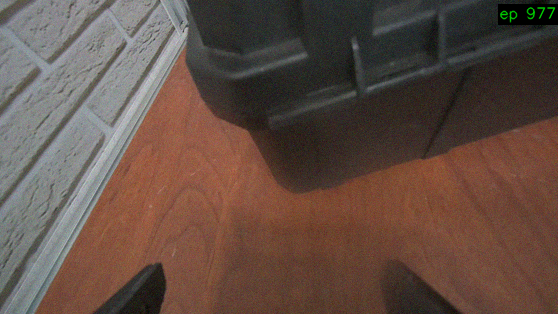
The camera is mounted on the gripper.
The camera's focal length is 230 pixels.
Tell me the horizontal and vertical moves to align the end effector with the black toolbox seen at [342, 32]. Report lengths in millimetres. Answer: right 21 / up 83
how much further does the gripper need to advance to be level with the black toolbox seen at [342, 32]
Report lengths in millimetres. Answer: 16
